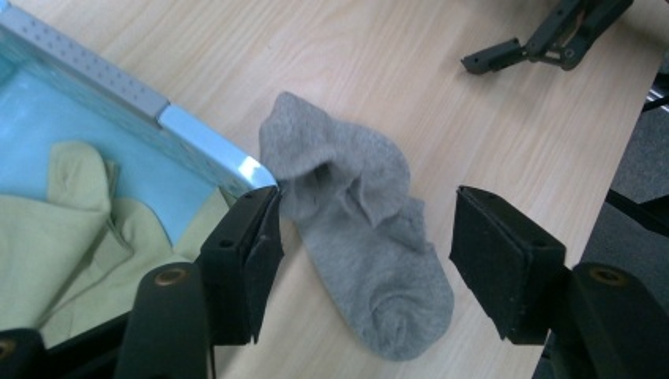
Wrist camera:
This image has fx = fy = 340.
Question: distance camera the pale yellow-green cloth at (71,237)
Use inches. Reply in plain English.
Answer: From the lens, the pale yellow-green cloth at (71,237) is about 7.4 inches away.

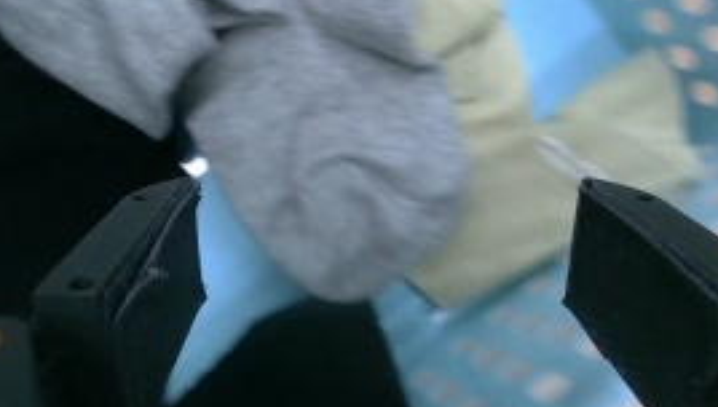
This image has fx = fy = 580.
Question: distance camera the grey sock at (322,145)
Use inches. Reply in plain English.
Answer: From the lens, the grey sock at (322,145) is about 6.6 inches away.

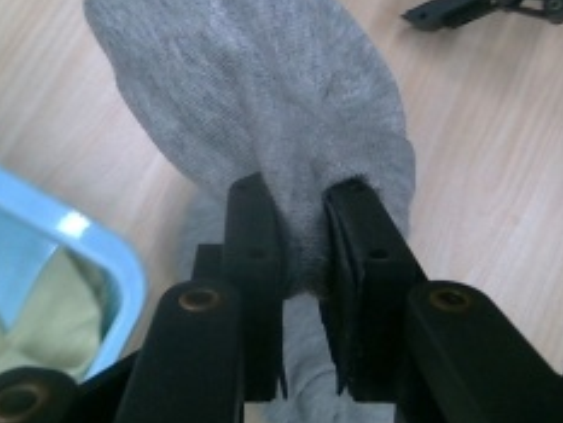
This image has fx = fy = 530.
Question: distance camera the grey sock at (254,76)
Use inches. Reply in plain English.
Answer: From the lens, the grey sock at (254,76) is about 4.4 inches away.

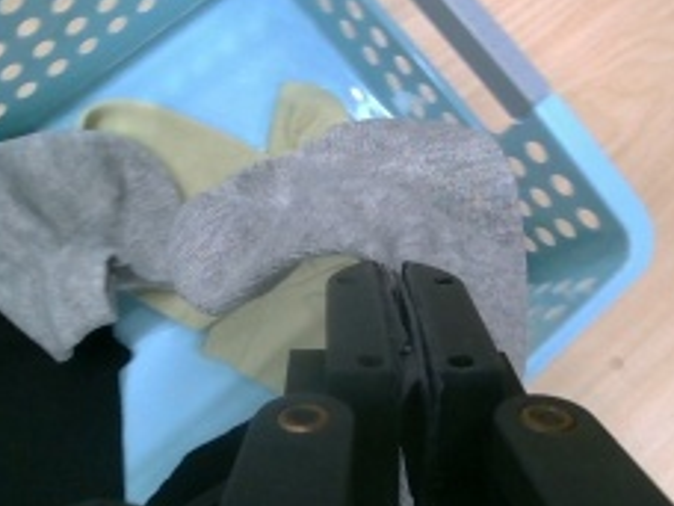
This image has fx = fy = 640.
Question: distance camera the blue basket at (586,199)
Use inches. Reply in plain English.
Answer: From the lens, the blue basket at (586,199) is about 8.9 inches away.

